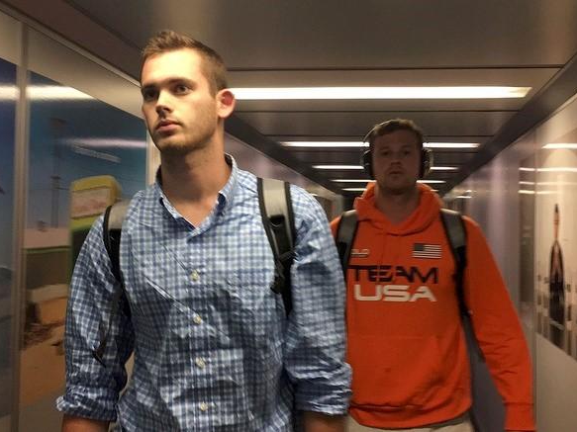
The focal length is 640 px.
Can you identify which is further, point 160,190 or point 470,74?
point 470,74

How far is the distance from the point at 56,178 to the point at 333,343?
1401mm

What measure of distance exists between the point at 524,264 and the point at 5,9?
3956 millimetres

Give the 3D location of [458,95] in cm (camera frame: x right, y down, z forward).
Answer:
(104, -74, 389)

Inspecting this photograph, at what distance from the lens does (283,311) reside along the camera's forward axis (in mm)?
1498

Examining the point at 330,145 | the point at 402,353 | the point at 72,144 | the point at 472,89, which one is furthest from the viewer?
the point at 330,145

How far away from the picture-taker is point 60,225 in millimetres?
2436

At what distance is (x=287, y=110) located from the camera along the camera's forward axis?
447 cm

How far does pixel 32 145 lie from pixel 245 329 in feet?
4.07

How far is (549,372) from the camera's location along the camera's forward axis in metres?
3.89

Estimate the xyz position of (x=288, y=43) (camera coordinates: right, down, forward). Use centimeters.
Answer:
(0, -75, 279)

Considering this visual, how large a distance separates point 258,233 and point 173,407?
0.43 metres

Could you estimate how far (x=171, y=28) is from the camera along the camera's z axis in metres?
2.62

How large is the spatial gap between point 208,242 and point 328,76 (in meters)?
2.11

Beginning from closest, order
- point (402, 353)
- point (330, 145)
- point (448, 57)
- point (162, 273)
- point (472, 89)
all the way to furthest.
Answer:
point (162, 273)
point (402, 353)
point (448, 57)
point (472, 89)
point (330, 145)

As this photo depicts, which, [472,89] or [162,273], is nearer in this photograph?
[162,273]

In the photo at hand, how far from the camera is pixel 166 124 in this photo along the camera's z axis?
1.47 meters

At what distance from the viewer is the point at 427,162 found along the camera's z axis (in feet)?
8.59

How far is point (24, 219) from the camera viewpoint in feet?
7.19

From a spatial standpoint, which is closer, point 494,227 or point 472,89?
point 472,89

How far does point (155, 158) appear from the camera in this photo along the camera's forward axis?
3.53m

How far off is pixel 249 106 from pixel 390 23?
2007mm

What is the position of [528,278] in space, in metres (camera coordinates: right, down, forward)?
(1.74, 0.45, 4.61)
